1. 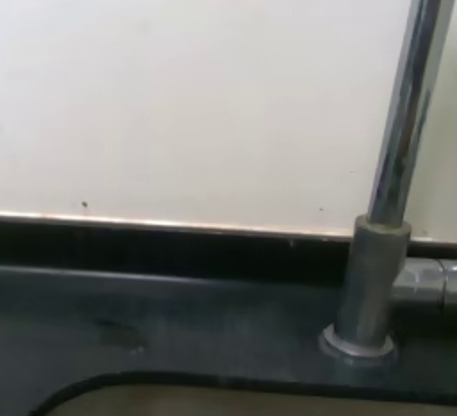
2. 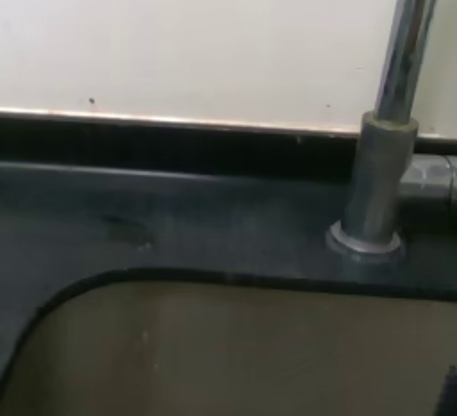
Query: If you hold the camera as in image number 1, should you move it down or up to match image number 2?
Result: Down
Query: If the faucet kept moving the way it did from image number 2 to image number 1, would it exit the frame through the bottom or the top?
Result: The bottom
